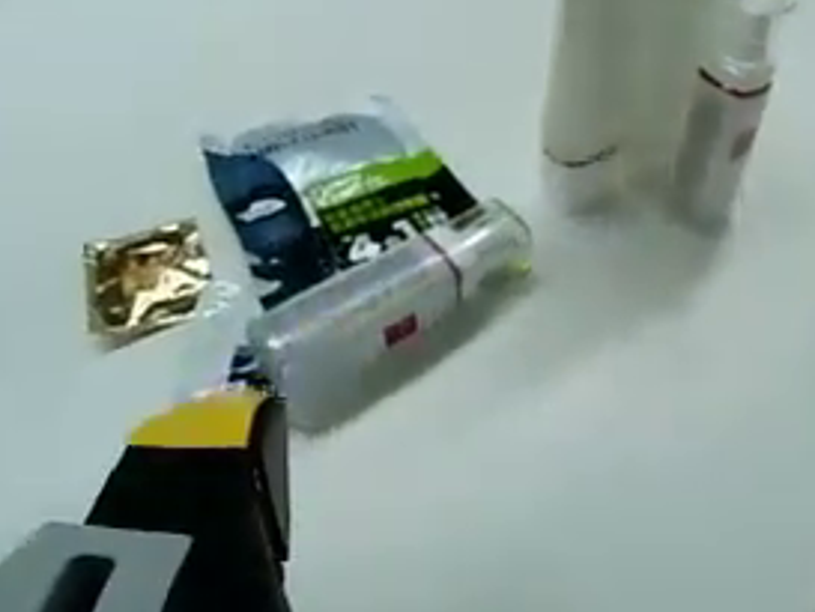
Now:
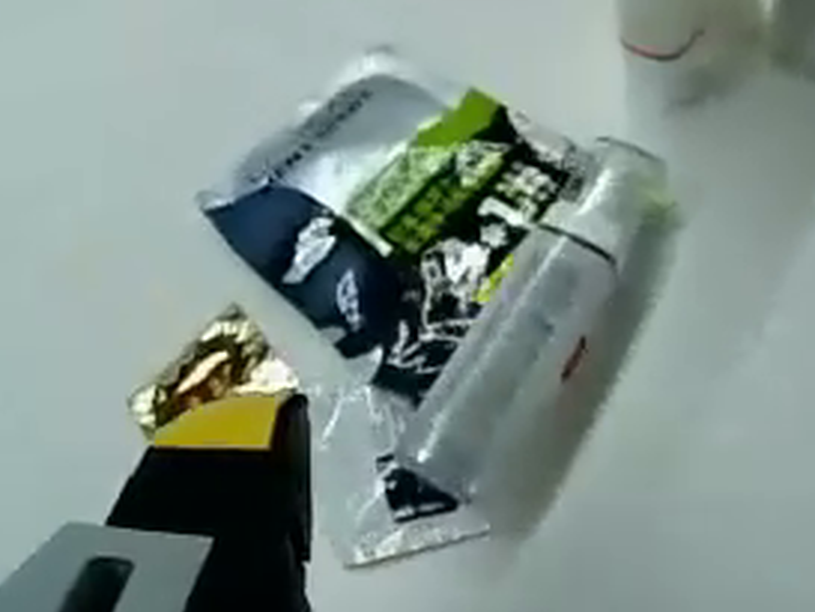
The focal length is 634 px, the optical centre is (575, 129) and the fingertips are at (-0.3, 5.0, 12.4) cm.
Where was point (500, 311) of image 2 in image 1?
[361, 278]
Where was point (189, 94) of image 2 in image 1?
[225, 74]
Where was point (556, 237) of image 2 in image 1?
[429, 247]
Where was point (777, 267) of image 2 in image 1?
[598, 345]
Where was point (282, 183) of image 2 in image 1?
[266, 157]
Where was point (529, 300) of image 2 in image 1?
[390, 282]
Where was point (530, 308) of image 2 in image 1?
[387, 286]
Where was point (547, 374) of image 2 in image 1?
[375, 330]
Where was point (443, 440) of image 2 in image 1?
[286, 344]
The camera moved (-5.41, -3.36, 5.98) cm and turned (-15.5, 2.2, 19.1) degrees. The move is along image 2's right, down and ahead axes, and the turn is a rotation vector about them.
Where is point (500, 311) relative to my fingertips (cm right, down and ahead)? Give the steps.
Match in image 1: (361, 278)
Lens distortion: small
Without the rotation = (361, 278) rotated by (15.5, -2.2, -19.1) degrees = (374, 171)
Shift in y = 171 − 311 = -140 px
Pixels from centre = 171 − 129 = 42 px
Depth = (focal length × move down − pixels from centre × move ahead) ÷ shift = (634 × (-3.36) − 42 × 5.98) ÷ (-140) = (-2130.24 − 251.16) ÷ (-140) = -2381.4 ÷ (-140) = 17.0 cm
Right of the camera ≈ -2.1 cm
Down from the camera ≈ 5.1 cm
From the fingertips = (right, down, depth) − fingertips = (-2.1, 5.1, 17.0) − (-0.3, 5.0, 12.4) = (-1.8, 0.1, 4.6) cm
If I closed now, would that point be between the fingertips? no
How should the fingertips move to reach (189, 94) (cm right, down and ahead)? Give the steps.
Match in image 1: (225, 74)
Lens distortion: too large to triangulate
Depth ≈ 28.9 cm
Right of the camera ≈ -20.4 cm
Down from the camera ≈ -1.9 cm
From the fingertips = (right, down, depth) − fingertips = (-20.4, -1.9, 28.9) − (-0.3, 5.0, 12.4) = (-20.1, -6.9, 16.5) cm
If I closed now, would that point be between the fingertips? no
